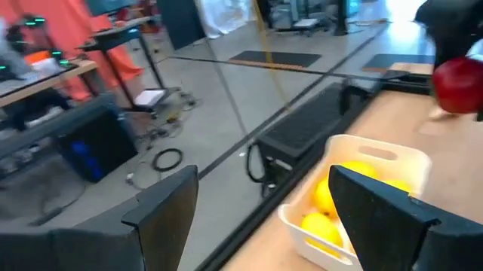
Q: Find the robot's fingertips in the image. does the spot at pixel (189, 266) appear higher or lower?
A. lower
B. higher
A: A
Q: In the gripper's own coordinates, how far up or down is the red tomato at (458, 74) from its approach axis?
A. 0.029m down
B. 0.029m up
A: B
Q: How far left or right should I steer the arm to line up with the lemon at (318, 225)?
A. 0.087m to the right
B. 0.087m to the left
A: A
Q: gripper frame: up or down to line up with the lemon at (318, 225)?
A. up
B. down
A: B
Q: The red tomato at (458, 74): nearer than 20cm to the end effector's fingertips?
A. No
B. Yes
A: A
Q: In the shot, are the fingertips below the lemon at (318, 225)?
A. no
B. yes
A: A
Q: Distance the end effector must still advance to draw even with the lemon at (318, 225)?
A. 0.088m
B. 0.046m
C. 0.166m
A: C
